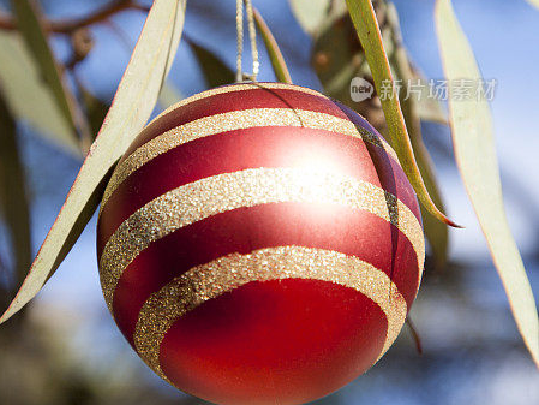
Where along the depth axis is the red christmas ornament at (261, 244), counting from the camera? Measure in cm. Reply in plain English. The distance between the lens and the red christmas ornament at (261, 244) is 31 cm.
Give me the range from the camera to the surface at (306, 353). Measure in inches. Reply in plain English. The camera is separated from the surface at (306, 353) by 13 in.
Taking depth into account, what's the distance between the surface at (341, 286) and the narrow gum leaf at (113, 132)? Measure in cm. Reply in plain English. Between the surface at (341, 286) and the narrow gum leaf at (113, 132), the distance is 7 cm.
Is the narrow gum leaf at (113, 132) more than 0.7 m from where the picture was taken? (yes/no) No
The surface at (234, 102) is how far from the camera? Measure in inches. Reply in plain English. The depth of the surface at (234, 102) is 13 in.
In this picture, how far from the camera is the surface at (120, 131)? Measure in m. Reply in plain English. Measured from the camera, the surface at (120, 131) is 0.34 m away.
